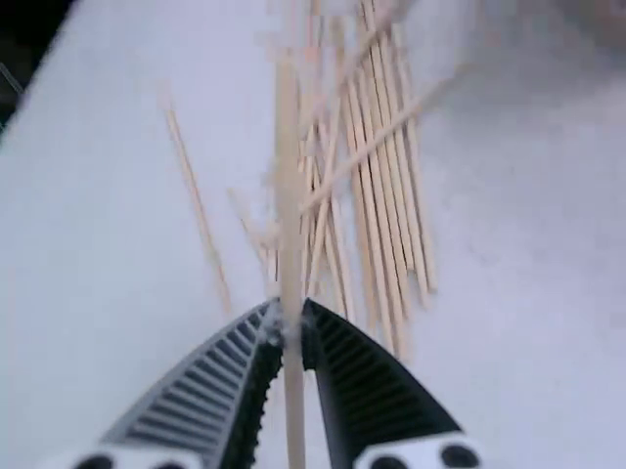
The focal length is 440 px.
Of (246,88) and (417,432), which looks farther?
(246,88)

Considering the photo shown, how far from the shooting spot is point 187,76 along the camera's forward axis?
28.5cm

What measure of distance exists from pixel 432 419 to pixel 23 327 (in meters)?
0.364

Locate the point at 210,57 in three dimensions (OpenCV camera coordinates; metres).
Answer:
(-0.059, -0.108, 0.279)

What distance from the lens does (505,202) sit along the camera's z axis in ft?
0.792

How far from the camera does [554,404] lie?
0.243 m

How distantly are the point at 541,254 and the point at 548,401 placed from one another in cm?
8.1

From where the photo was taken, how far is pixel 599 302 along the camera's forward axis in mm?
232

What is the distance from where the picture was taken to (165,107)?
292 mm

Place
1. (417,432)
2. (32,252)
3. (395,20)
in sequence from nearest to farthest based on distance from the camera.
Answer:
1. (417,432)
2. (395,20)
3. (32,252)

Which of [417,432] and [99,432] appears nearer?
[417,432]

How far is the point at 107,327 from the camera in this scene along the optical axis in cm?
32.6

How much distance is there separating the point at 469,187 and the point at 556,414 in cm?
13.3

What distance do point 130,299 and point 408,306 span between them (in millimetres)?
195

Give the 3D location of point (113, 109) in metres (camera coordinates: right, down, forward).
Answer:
(-0.129, -0.082, 0.303)

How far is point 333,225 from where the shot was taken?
26.8cm

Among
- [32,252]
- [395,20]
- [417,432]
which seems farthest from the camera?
[32,252]

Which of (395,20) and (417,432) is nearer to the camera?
(417,432)

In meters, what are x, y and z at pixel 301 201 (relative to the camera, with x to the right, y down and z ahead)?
(-0.002, -0.017, 0.271)

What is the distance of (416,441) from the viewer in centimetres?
8.4

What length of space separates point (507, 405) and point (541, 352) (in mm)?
35

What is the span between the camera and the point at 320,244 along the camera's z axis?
10.66 inches

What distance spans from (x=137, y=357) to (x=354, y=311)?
6.54 inches
